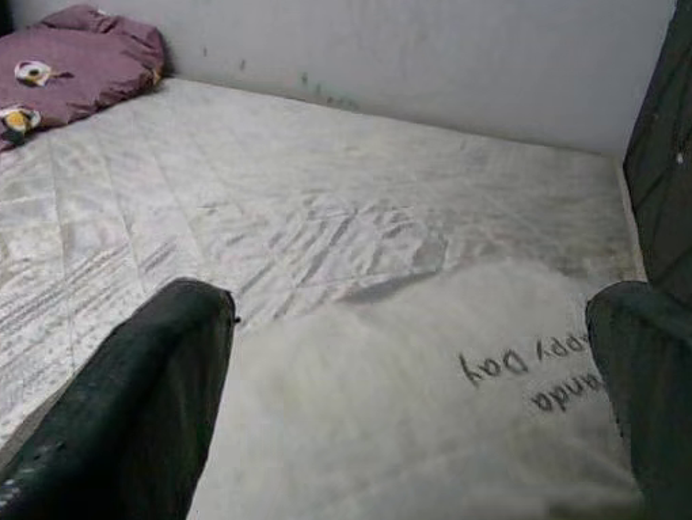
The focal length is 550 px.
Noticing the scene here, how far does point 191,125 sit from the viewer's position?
1.260 meters

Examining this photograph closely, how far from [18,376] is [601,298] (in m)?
0.658

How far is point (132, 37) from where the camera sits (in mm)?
1491

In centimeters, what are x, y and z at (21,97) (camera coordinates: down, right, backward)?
(-36.3, -72.3, -127.6)

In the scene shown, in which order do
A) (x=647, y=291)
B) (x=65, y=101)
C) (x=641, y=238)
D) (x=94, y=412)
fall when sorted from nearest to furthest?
(x=94, y=412) → (x=647, y=291) → (x=641, y=238) → (x=65, y=101)

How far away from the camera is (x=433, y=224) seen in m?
0.937

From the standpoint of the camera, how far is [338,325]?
1.514 ft

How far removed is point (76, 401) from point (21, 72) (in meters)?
1.591

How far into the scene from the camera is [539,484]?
1.193 ft

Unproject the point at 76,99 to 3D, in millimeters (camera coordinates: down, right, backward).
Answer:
(-360, -606, -1283)

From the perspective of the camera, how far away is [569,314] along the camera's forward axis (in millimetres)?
484

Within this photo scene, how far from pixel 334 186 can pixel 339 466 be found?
0.739 meters

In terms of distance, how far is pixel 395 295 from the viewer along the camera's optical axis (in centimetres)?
52.2

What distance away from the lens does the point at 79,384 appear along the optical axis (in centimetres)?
6.6

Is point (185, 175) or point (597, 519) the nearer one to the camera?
point (597, 519)

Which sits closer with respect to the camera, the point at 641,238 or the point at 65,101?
the point at 641,238

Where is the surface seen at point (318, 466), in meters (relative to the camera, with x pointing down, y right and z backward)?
(0.129, -0.017, -0.346)

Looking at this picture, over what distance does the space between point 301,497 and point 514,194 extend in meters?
0.838

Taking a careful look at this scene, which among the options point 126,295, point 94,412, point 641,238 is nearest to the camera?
point 94,412

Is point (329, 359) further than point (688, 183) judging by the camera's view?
No

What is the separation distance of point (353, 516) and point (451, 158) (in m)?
0.960

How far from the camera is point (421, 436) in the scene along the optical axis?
0.367m

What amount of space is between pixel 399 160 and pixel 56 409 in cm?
112.7
